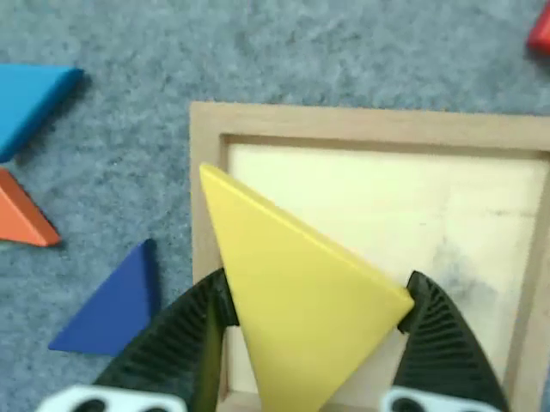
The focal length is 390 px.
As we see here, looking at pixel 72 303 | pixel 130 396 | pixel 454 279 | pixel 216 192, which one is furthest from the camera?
pixel 72 303

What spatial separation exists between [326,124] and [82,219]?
10.1 cm

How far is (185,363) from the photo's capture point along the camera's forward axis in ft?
0.274

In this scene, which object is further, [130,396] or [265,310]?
[265,310]

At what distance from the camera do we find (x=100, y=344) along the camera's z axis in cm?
15.1

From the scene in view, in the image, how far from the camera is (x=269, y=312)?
4.37 inches

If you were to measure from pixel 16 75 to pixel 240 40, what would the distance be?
76 mm

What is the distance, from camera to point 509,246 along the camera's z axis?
0.406 feet

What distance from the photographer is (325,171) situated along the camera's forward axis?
0.420ft

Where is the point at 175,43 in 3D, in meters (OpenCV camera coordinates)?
(-0.036, -0.054, 0.130)

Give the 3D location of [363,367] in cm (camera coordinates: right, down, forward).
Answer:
(2.9, 5.9, 14.3)

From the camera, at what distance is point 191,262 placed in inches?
5.81

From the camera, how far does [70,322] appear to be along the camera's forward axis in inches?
5.95

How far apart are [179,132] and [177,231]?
1.44 inches

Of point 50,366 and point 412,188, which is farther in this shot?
point 50,366

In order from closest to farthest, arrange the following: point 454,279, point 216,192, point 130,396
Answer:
point 130,396 → point 216,192 → point 454,279

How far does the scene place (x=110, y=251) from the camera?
0.498 ft

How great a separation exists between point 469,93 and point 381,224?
0.048 m

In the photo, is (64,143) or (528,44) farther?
(64,143)

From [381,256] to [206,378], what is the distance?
71 millimetres

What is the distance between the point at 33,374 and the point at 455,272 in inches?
7.21

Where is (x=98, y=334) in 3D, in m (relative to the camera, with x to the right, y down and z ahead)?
(-0.072, 0.049, 0.150)

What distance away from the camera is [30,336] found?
0.169m
